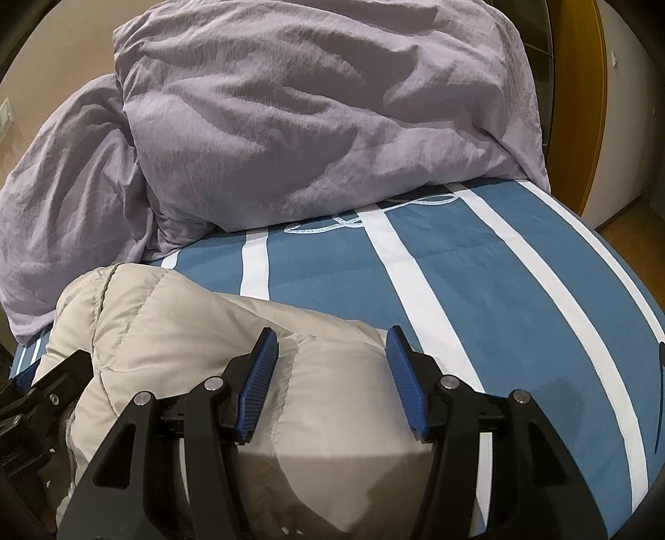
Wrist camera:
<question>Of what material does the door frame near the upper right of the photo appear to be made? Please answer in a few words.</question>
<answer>Brown wood or wood-effect material</answer>
<question>Need depth of pixel <365, 315> from the camera.</question>
<answer>The depth is 189 mm.</answer>
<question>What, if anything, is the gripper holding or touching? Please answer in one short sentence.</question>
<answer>The gripper appears to be touching a puffy, pale beige fabric item situated between its fingers.</answer>
<question>Who's farther from the camera here, pixel <519, 117> or the crumpled lavender duvet at pixel <311, 125>?</question>
<answer>Pixel <519, 117> is further.</answer>
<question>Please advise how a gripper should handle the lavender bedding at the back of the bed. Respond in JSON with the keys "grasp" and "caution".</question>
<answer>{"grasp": "Pinch a loose fold or edge of the fabric firmly between the fingers.", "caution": "Lift slowly, as the bedding is bulky and may drag or snag."}</answer>
<question>How far away does pixel <415, 347> sit from the point where this was shot?</question>
<answer>Maybe 162 mm.</answer>
<question>I need the actual distance from pixel <257, 260> to the crumpled lavender duvet at pixel <311, 125>, not the on-screen one.</question>
<answer>They're about 148 mm apart.</answer>
